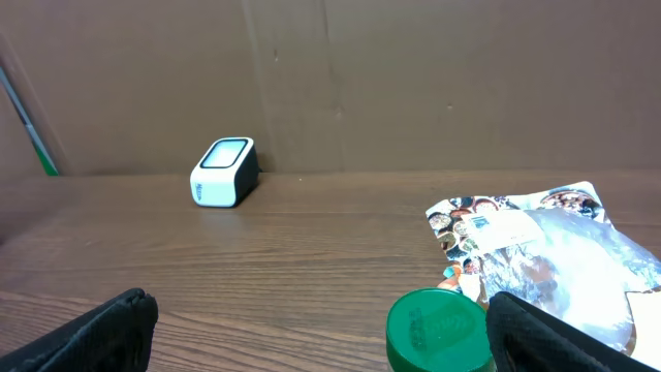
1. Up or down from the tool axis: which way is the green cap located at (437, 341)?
down
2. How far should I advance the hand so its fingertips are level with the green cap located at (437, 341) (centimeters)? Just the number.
7.0
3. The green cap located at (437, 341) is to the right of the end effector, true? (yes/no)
Yes
